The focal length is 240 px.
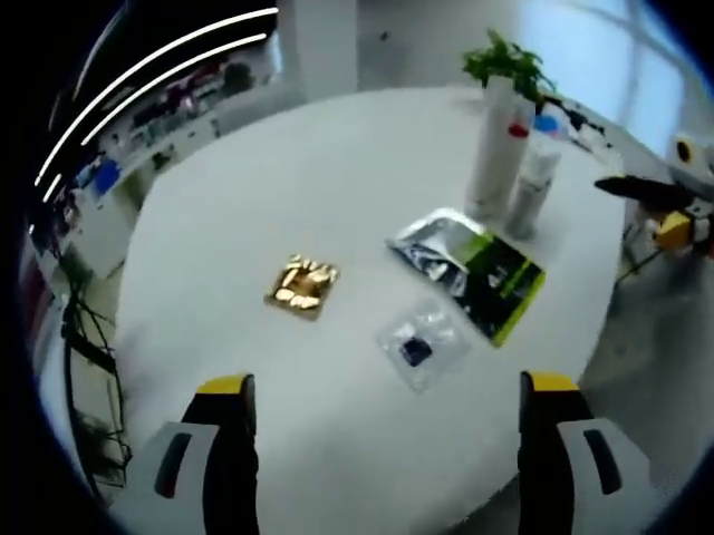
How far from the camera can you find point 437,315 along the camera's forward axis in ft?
0.69

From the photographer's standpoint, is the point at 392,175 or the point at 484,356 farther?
the point at 392,175

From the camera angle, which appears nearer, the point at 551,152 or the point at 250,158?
the point at 551,152

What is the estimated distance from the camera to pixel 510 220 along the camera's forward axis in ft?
0.84

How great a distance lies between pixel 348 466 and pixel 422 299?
0.530 ft

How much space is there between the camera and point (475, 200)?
260mm

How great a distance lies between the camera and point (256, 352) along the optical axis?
0.623 feet

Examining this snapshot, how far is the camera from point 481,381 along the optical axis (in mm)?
170

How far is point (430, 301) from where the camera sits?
21.8 centimetres

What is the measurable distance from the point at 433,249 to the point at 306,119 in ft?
2.19

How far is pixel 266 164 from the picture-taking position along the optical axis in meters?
0.42

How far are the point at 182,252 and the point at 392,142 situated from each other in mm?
453

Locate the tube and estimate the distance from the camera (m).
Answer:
(493, 156), 0.212 m

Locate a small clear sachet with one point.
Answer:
(422, 346)

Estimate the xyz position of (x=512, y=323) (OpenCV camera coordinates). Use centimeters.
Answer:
(12.7, 4.7, 19.8)

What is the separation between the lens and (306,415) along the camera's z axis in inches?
6.23

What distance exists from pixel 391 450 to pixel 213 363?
0.600 feet

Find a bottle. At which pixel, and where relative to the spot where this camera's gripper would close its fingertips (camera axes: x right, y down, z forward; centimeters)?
[530, 184], offset (16.3, -14.6, 7.8)

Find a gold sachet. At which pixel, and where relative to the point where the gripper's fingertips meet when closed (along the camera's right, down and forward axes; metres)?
(299,287), offset (-0.080, -0.037, 0.108)

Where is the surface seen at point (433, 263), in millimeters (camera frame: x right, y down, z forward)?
(55, -11, 240)

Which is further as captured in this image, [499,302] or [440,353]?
[499,302]
